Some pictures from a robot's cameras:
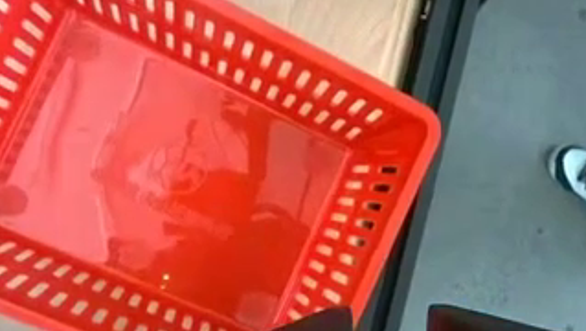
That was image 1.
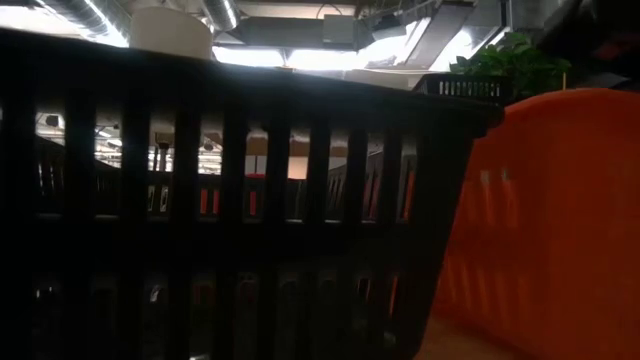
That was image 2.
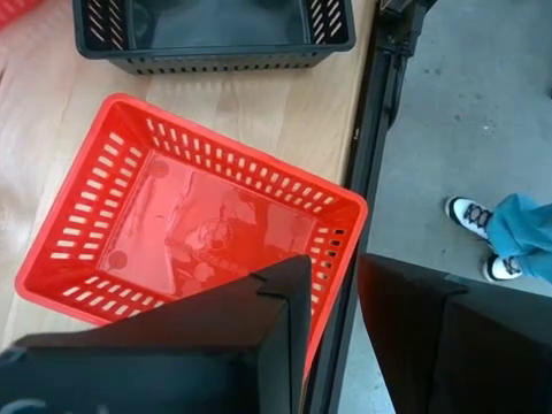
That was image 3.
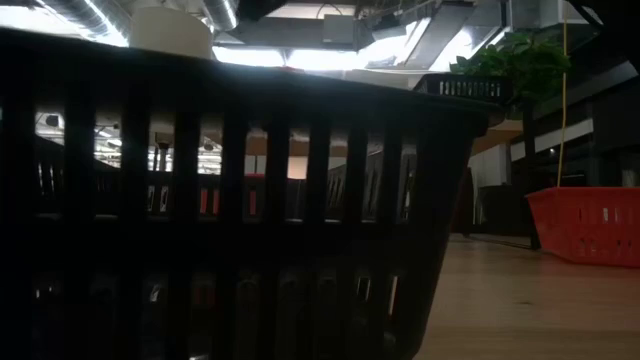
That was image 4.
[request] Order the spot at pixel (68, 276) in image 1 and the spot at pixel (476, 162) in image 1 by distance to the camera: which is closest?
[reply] The spot at pixel (68, 276) in image 1, by the look of it.
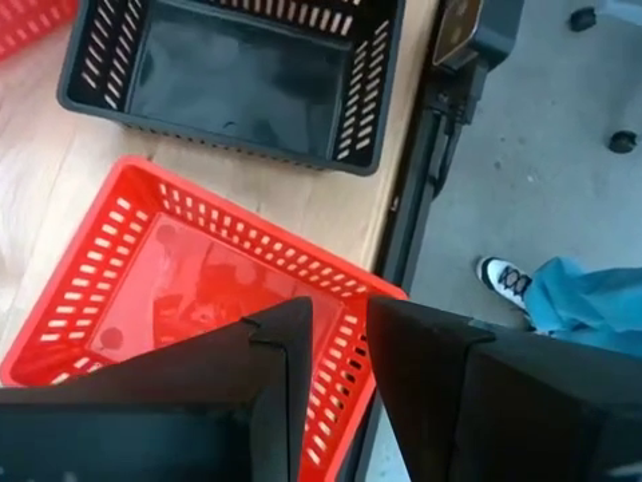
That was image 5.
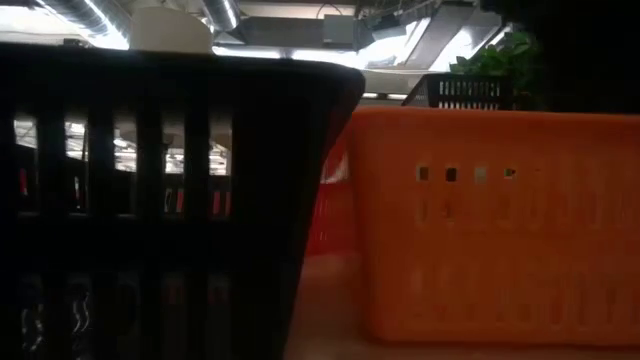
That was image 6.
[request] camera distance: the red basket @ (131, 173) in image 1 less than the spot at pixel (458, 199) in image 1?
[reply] yes
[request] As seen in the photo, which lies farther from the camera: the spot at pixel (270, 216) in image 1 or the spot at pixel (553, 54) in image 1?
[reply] It would be the spot at pixel (553, 54) in image 1.
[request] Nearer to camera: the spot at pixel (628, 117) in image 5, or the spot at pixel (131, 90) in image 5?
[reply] The spot at pixel (131, 90) in image 5, by the look of it.
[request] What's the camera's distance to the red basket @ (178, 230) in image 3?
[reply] 258 mm or so.
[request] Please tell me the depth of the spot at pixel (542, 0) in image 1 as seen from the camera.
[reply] It's about 1151 mm away.
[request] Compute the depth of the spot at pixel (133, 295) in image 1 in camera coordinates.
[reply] 233 mm from the camera.
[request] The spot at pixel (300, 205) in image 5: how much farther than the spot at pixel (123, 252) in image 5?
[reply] The spot at pixel (300, 205) in image 5 is 40 mm farther back.
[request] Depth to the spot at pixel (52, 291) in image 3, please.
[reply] It's about 197 mm away.
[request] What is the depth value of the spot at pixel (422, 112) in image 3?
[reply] About 1154 mm.
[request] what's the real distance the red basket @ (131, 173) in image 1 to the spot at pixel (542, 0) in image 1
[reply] It's about 1105 mm.
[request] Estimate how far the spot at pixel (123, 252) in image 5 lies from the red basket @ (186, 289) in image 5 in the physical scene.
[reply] Looks like 42 mm.
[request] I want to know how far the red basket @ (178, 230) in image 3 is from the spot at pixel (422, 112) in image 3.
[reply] Looks like 1089 mm.
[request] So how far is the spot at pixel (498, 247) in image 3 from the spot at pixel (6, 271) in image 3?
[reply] They're about 1135 mm apart.
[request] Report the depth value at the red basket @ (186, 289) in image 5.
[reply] About 251 mm.
